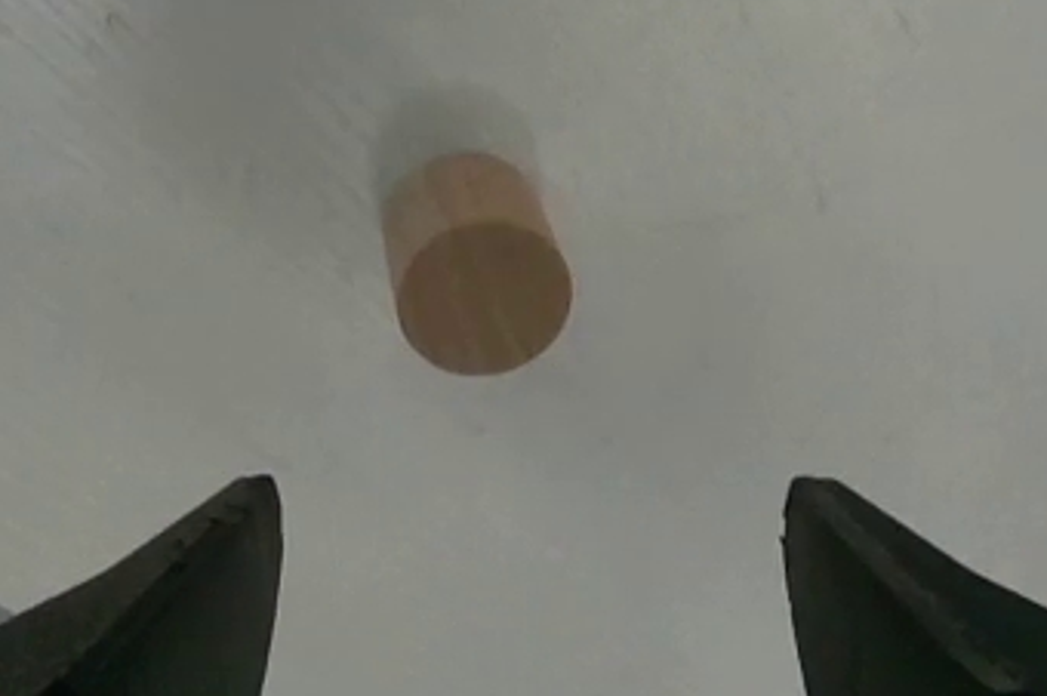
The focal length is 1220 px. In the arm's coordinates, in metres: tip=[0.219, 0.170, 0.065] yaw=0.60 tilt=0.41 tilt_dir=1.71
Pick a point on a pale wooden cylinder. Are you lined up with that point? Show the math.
Pale wooden cylinder: at (481, 281)
Spot straight below the gripper: (483, 293)
Gap right in the picture ≈ -0.001 m
Gap up in the picture ≈ 0.002 m
Picture right, in the arm's axes = (cos(yaw), sin(yaw)) = (cos(0.60), sin(0.60)) = (0.825, 0.565)
Picture up, in the arm's axes = (-sin(yaw), cos(yaw)) = (-0.565, 0.825)
Move = gap right * picture right + gap up * picture up = -0.001 * (0.825, 0.565) + 0.002 * (-0.565, 0.825) = (-0.002, 0.001) m
Target = tip + move = (0.219, 0.170) + (-0.002, 0.001) = (0.217, 0.171) m
Distance to move = sqrt((-0.002)^2 + 0.001^2) = 0.002 m
Lined up (within 0.02 m)? 0.002 < 0.02, so yes
